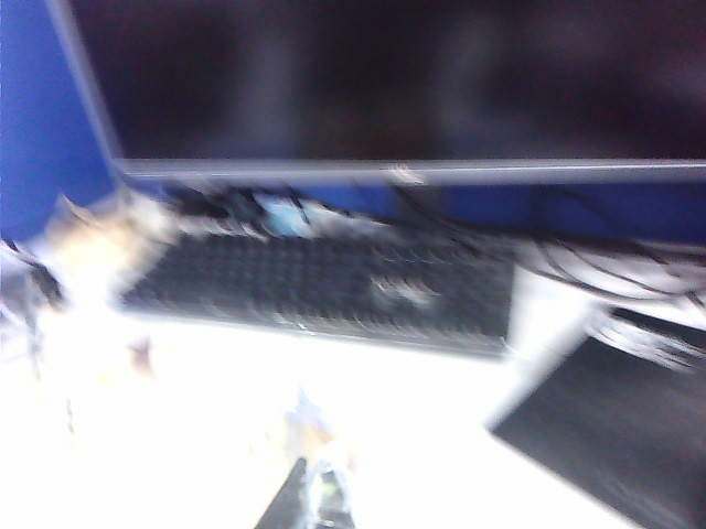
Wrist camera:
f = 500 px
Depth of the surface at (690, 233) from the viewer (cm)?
About 53.6 cm.
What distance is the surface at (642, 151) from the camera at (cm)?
Estimated at 40.4 cm.
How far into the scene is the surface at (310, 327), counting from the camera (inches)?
I'd say 18.8 in.
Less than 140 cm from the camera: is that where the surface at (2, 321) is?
Yes
